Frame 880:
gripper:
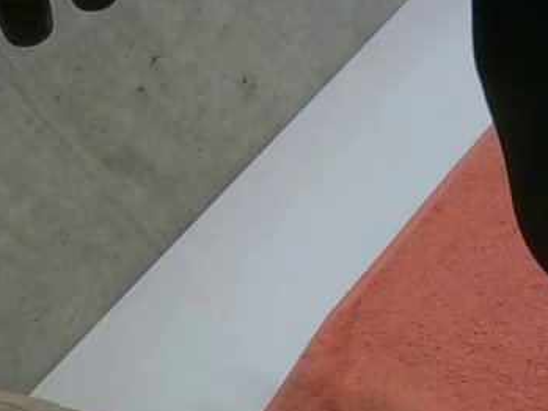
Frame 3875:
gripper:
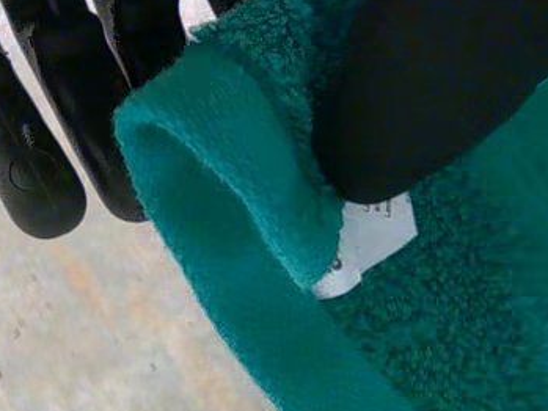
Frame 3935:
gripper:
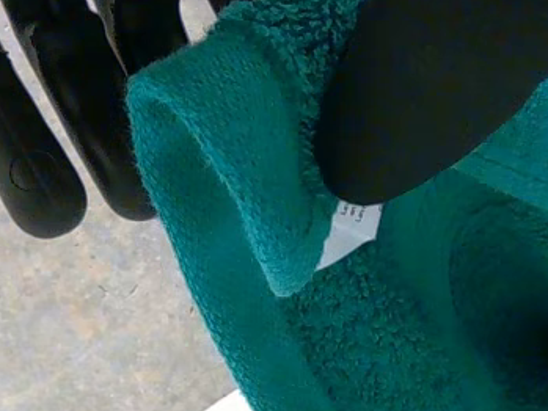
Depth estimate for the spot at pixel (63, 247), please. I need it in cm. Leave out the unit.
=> 60.9
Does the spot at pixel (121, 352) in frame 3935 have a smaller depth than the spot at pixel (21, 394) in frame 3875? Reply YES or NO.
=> NO
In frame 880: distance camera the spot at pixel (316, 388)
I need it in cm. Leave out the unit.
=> 32.2
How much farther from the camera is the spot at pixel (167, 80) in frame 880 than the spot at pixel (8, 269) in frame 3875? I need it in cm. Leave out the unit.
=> 13.6
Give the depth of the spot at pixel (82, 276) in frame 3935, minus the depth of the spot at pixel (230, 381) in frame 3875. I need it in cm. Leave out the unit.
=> 8.4
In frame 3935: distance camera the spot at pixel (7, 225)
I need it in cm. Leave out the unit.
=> 59.3
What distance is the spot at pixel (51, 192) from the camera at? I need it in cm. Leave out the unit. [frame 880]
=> 62.5
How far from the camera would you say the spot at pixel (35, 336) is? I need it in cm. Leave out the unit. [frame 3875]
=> 54.5
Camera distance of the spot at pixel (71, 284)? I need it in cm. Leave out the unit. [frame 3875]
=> 55.9
